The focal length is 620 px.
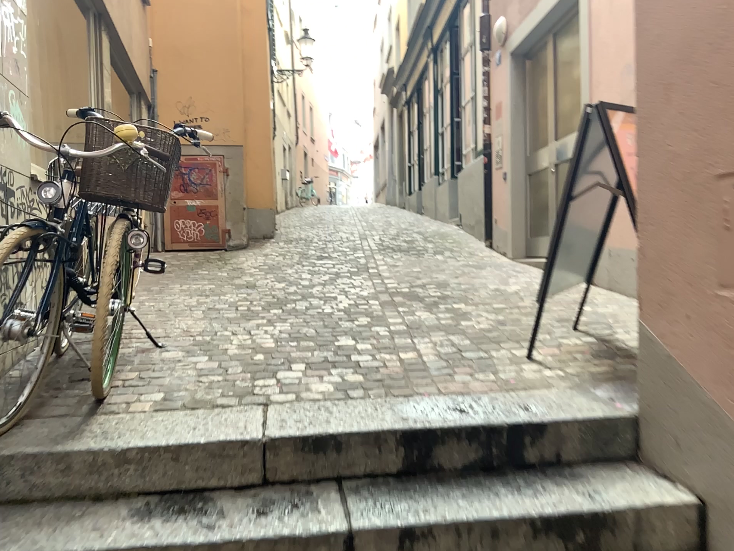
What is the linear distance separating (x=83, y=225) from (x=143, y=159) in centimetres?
52

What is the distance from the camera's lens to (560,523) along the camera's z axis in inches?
68.6

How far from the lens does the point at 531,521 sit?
1726 millimetres

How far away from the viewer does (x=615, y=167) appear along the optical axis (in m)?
2.64

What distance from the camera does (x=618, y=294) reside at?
411 centimetres

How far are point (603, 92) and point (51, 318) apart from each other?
3888 millimetres

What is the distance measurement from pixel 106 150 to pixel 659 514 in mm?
2176

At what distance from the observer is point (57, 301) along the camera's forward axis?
86.6 inches

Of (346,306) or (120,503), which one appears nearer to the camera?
(120,503)

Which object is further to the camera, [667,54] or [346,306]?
[346,306]

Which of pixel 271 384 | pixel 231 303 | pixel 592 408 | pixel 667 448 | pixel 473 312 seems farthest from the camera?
pixel 231 303

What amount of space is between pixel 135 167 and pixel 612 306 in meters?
2.92

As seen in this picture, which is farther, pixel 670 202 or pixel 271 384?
pixel 271 384

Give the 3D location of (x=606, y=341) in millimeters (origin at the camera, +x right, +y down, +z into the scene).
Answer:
(1203, 331, 3120)

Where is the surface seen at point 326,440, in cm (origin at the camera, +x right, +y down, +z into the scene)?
(-13, 52, 196)

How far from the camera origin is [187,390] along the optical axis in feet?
7.97

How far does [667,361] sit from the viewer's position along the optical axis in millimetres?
1920

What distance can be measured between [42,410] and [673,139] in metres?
2.30

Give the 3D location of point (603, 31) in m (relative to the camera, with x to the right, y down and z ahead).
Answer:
(1.70, -1.75, 4.47)

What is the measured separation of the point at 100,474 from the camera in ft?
6.07

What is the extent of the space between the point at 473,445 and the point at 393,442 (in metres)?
0.27

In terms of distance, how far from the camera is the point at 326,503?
5.89 ft

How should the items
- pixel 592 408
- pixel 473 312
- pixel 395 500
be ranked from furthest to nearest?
pixel 473 312 > pixel 592 408 > pixel 395 500
